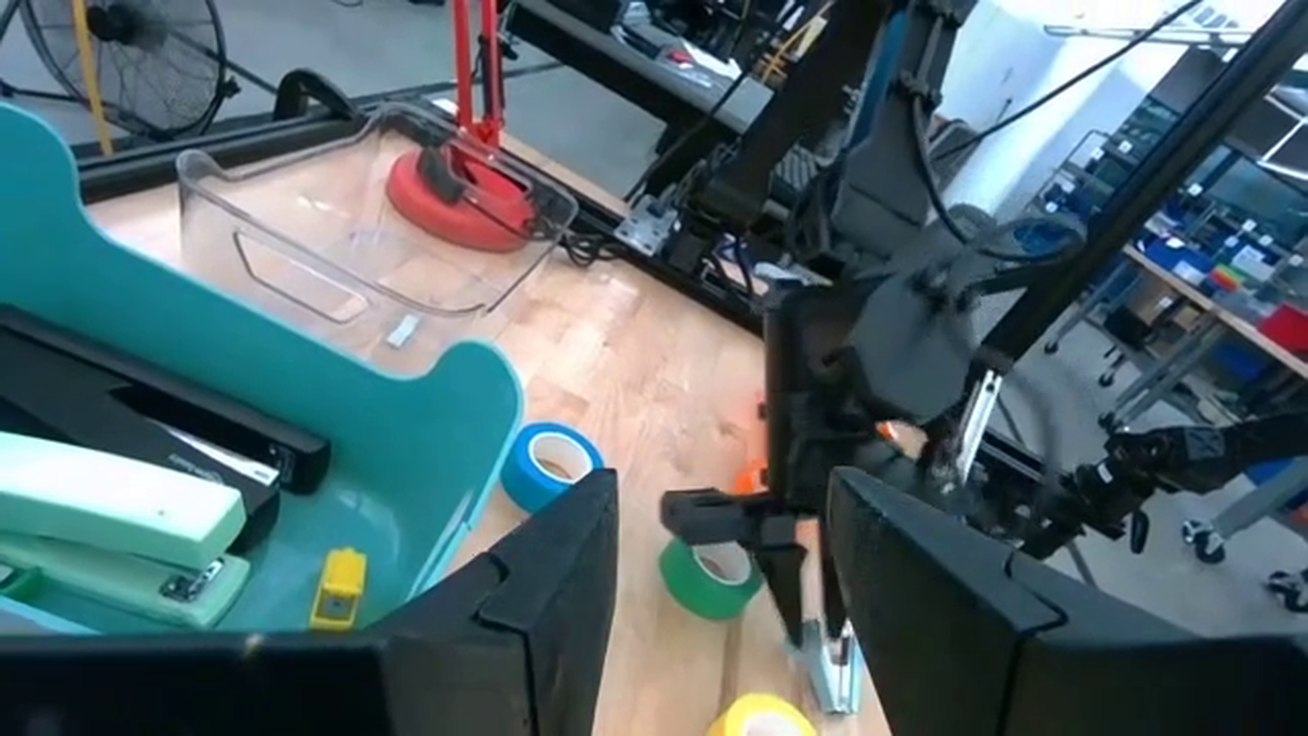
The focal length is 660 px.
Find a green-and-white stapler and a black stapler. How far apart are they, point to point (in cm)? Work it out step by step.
Green-and-white stapler: at (125, 528), depth ~ 23.6 cm
Black stapler: at (88, 397), depth ~ 28.6 cm
Gap across the image ~ 7.2 cm
Depth gap = 28.6 - 23.6 = 5.0 cm
Total distance = sqrt(gap across the image**2 + depth gap**2) = sqrt(7.2**2 + 5.0**2) = 8.8 cm
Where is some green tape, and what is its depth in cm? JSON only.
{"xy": [710, 573], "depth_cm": 40.0}
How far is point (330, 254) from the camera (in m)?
0.504
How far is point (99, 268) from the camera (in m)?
0.307
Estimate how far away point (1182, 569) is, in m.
3.161
